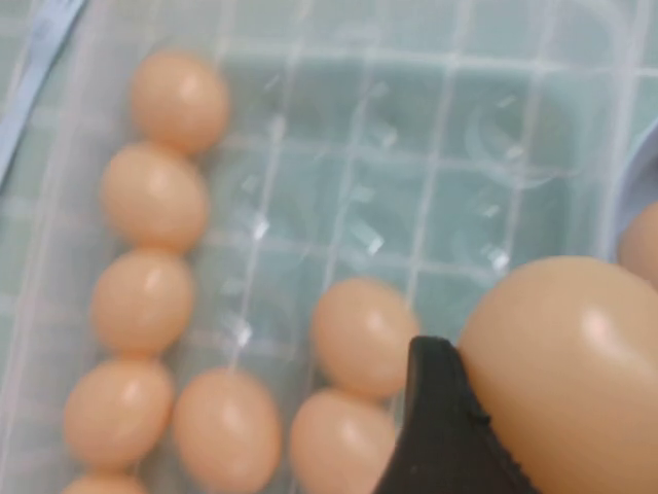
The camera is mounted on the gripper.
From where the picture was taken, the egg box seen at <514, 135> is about 11.1 inches away.
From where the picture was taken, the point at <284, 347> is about 11.5 inches away.
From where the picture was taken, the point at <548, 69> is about 11.2 inches away.
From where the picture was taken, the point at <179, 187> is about 11.2 inches away.
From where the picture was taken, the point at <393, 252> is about 11.2 inches away.
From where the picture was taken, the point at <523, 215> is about 10.8 inches away.
